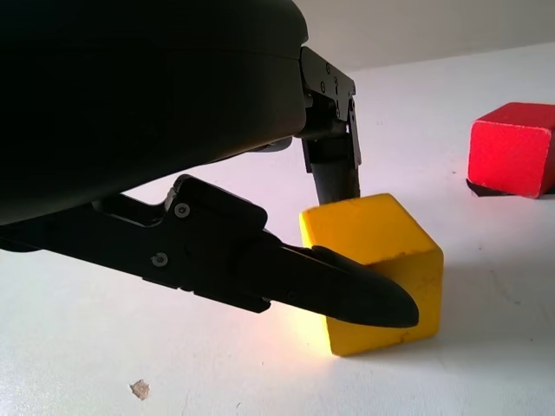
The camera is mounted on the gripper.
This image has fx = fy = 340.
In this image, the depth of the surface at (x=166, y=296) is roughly 7.9 in.
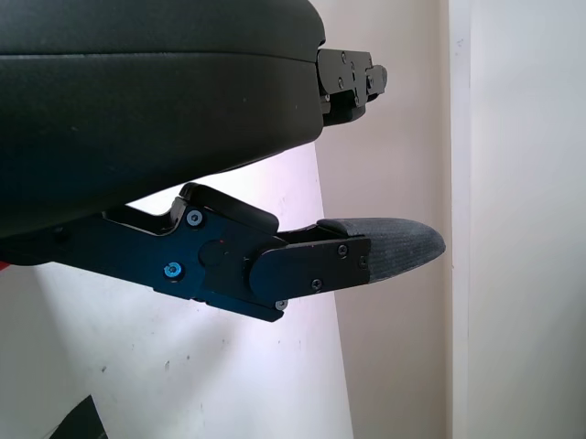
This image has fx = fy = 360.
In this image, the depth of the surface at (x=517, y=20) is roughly 18.9 in.
